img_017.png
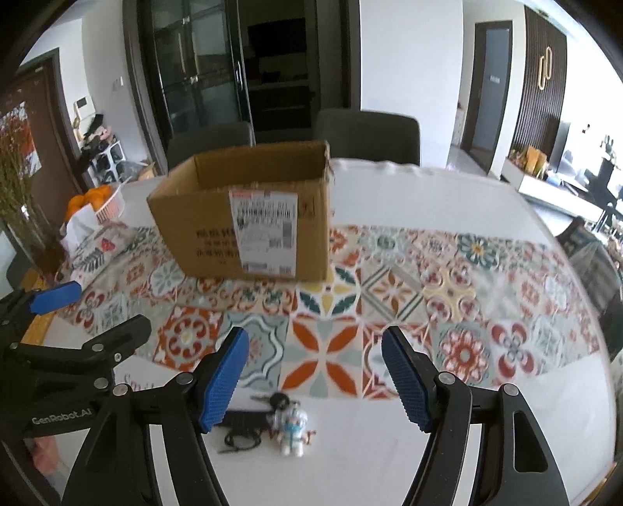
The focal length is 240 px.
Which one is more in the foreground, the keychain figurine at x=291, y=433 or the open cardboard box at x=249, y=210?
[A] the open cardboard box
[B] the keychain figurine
B
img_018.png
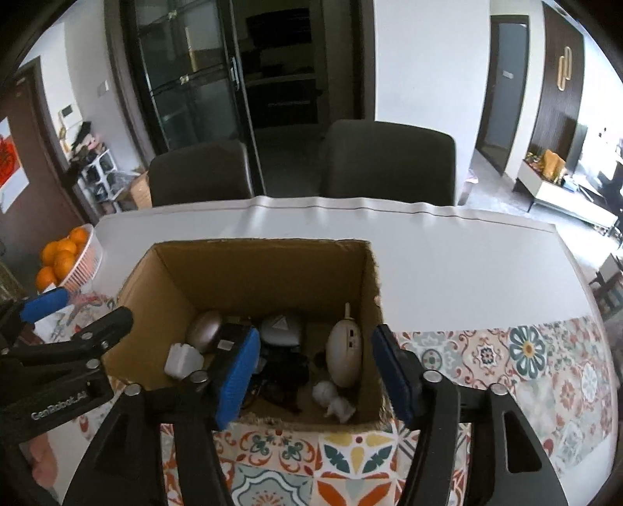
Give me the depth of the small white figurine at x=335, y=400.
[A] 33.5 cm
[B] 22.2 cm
B
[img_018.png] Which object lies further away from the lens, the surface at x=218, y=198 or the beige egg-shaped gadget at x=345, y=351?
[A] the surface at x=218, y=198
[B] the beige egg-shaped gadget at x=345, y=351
A
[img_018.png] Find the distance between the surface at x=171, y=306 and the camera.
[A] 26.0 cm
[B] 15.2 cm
A
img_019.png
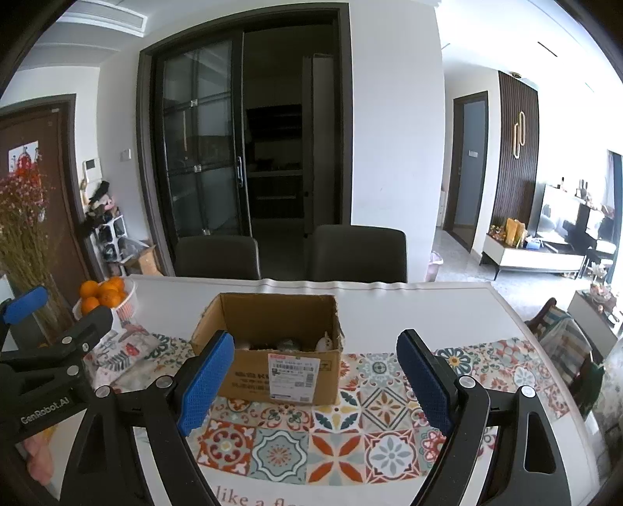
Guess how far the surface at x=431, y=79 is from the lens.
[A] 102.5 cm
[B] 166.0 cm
A
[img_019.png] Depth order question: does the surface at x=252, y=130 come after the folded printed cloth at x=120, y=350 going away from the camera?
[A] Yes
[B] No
A
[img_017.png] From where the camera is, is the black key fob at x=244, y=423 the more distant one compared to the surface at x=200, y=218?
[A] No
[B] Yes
A
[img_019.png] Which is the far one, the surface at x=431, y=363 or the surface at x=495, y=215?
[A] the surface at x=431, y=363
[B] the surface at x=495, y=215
B
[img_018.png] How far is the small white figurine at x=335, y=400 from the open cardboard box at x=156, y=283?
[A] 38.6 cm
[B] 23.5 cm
B
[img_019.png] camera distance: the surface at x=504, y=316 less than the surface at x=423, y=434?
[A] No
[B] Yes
A
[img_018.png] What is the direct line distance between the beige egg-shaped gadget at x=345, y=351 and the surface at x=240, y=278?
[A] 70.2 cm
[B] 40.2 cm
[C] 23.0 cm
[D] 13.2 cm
D
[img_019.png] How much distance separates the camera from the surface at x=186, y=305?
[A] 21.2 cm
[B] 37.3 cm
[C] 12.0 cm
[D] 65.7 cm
D
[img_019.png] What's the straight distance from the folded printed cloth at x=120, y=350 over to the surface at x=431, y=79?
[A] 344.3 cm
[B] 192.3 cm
B
